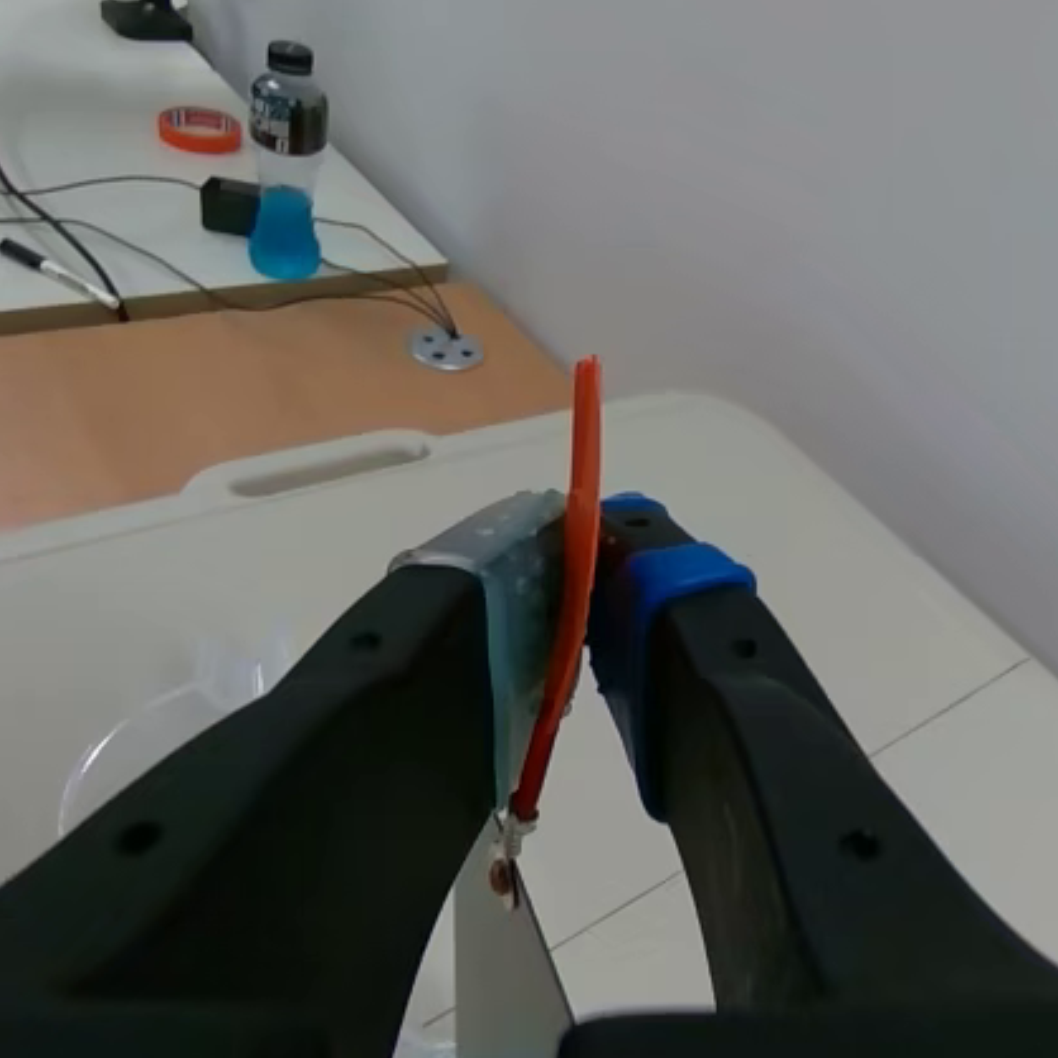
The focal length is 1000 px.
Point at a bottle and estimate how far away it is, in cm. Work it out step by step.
Location: (287, 99)
Opposite edges: (286, 279), (290, 41)
Size in pixels = sqrt((290 - 286)^2 + (279 - 41)^2) = 238 px
Actual size ≈ 22.5 cm
Distance = focal length * actual size / size in pixels = 1000 * 22.5 / 238 = 94.5 cm
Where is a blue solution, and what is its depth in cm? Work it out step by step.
Location: (287, 251)
Opposite edges: (284, 188), (284, 279)
Size in pixels = 279 - 188 = 91 px
Actual size ≈ 8.9 cm
Distance = focal length * actual size / size in pixels = 1000 * 8.9 / 91 = 97.8 cm
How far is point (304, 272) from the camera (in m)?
1.006
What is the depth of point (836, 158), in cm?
71.6
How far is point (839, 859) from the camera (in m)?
0.064
